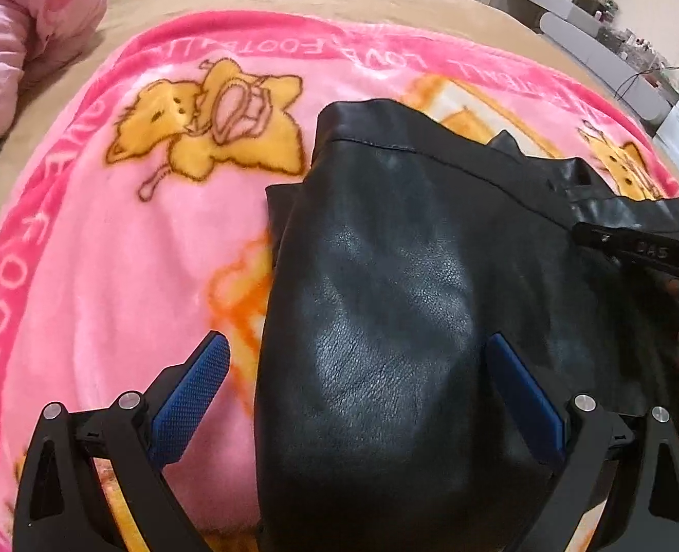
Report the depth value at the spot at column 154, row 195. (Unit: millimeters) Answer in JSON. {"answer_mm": 195}
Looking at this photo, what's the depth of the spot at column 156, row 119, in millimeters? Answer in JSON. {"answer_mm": 234}
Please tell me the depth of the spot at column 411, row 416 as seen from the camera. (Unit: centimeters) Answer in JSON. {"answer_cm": 10.7}
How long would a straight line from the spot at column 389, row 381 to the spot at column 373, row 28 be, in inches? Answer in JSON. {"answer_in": 21.6}
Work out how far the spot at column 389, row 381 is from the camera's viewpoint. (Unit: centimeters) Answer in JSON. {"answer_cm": 11.1}
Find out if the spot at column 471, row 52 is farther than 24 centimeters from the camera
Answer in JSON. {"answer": true}
